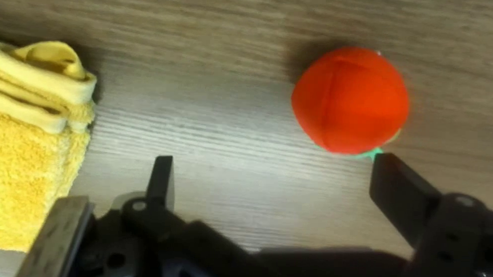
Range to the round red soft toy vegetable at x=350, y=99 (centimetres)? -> 15.8 cm.
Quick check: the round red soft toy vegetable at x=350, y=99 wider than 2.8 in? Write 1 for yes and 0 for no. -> 0
